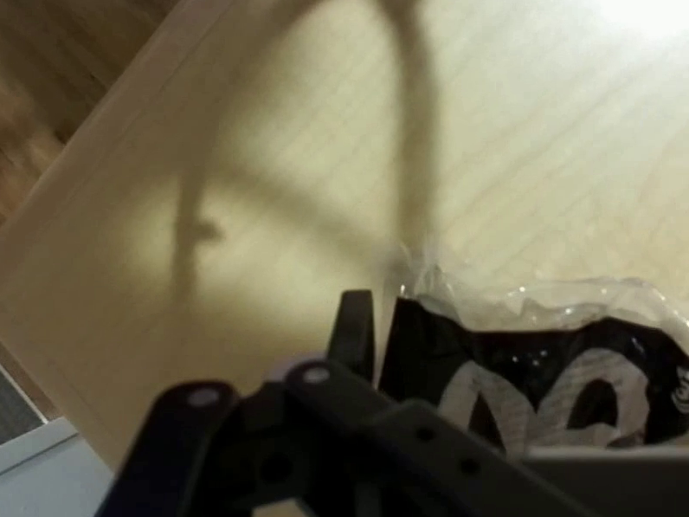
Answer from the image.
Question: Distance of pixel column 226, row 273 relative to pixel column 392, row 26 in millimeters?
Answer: 118 mm

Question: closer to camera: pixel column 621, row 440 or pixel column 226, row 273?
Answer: Pixel column 621, row 440

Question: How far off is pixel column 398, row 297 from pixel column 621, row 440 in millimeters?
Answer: 85 mm

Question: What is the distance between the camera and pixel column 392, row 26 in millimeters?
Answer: 231 mm

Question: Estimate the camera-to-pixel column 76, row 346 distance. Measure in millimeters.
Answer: 300 mm

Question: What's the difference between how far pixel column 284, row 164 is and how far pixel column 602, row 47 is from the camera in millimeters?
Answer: 47 mm

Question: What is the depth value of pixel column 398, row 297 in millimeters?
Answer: 219 mm

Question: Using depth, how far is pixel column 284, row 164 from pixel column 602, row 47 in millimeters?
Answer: 125 mm

